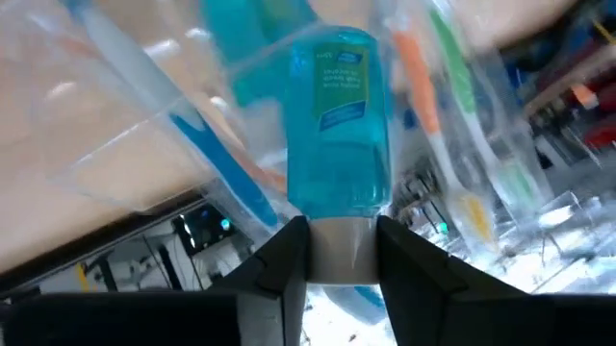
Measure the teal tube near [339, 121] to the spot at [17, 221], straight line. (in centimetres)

26.8 centimetres

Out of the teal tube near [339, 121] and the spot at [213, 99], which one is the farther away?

The spot at [213, 99]

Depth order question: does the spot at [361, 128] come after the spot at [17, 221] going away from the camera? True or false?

False

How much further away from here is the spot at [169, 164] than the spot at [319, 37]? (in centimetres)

16.3 centimetres

